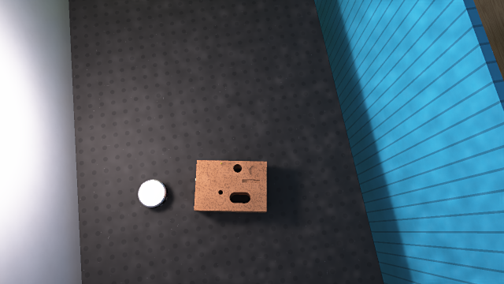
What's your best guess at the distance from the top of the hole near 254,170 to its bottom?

Approximately 4 millimeters

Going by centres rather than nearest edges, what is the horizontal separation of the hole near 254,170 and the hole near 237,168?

Approximately 51 millimeters

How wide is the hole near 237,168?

Approximately 26 millimeters

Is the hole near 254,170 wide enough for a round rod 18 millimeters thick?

Yes

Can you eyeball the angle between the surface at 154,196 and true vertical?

Approximately 90 deg

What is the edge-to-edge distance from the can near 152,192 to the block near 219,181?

Approximately 94 millimeters

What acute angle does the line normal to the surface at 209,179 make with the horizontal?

Approximately 90 deg

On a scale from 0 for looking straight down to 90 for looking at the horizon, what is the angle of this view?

Approximately 14 deg

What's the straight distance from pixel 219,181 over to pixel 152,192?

Approximately 210 millimeters

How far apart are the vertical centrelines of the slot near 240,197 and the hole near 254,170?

Approximately 89 millimeters

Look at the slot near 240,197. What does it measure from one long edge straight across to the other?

Approximately 32 millimeters

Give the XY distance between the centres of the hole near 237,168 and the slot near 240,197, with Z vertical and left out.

Approximately 87 millimeters

